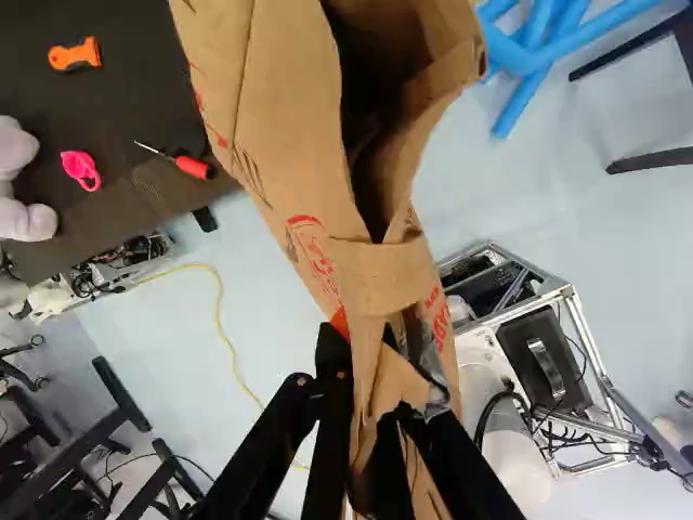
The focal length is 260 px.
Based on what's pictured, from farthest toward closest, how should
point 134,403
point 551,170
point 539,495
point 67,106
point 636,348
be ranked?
point 134,403 > point 636,348 > point 551,170 > point 67,106 > point 539,495

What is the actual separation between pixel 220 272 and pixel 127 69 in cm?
95.8

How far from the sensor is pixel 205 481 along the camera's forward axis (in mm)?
1794

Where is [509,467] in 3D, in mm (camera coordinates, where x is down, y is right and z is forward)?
(294, 226, 379)

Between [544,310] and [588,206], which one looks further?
[588,206]

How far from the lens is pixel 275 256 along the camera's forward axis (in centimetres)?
121.8

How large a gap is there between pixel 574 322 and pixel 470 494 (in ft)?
2.21

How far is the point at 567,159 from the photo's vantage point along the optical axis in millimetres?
938

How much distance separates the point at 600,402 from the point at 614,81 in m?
1.04

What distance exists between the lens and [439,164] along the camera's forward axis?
1.00 meters

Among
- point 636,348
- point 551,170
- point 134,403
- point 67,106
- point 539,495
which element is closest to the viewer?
point 539,495

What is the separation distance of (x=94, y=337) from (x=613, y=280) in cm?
271.2

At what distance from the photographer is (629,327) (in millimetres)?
1082

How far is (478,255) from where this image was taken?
3.303 ft

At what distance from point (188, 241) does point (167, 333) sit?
0.59 m

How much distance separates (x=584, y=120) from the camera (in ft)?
2.94

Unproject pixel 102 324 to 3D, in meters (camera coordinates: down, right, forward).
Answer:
(0.321, -1.509, 1.492)

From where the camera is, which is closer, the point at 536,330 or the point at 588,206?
the point at 536,330

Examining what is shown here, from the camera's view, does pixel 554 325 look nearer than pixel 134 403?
Yes

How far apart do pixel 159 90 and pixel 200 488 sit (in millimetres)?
2469

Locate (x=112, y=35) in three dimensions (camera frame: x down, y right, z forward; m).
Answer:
(-0.415, -0.434, 0.429)

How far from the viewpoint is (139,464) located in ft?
5.98

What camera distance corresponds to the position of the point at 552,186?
0.97 m
